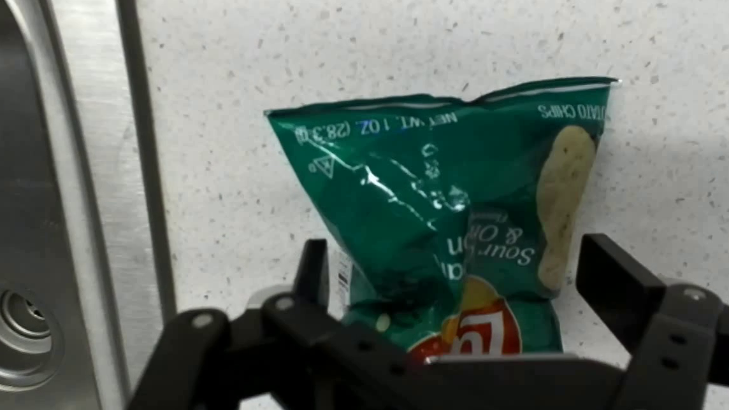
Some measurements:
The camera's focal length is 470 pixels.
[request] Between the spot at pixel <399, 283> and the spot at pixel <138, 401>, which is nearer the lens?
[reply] spot at pixel <138, 401>
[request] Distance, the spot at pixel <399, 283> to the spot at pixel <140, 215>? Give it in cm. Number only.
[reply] 12.4
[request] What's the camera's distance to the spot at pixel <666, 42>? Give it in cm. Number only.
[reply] 17.8
